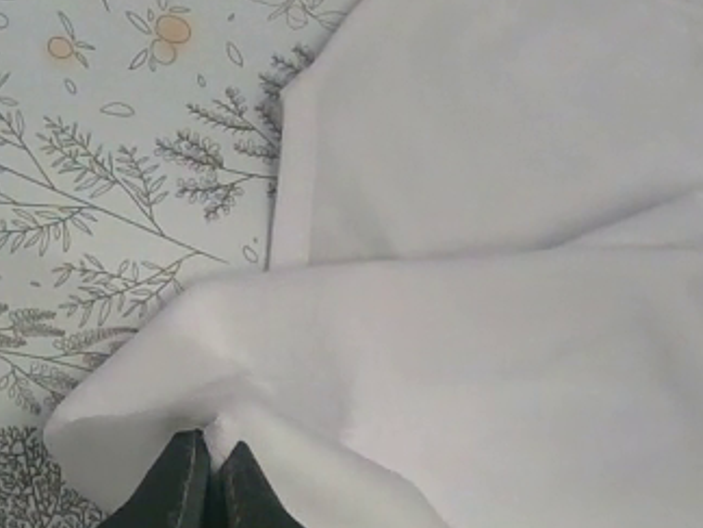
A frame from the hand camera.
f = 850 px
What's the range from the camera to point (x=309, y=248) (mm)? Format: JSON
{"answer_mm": 315}
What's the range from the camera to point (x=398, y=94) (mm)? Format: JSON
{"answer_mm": 347}
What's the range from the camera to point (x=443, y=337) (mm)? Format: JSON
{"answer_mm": 328}
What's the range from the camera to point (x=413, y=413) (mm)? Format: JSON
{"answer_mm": 314}
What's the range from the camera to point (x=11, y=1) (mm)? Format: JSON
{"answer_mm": 292}
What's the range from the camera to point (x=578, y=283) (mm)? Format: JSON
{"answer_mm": 360}
